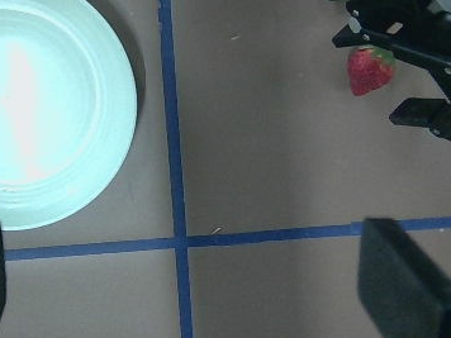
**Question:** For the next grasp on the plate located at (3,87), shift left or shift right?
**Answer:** left

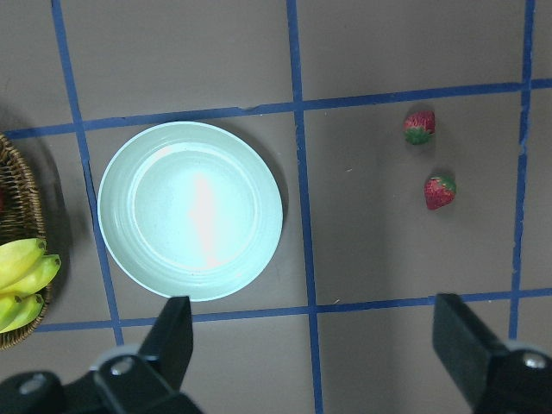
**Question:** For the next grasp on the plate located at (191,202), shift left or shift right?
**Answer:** left

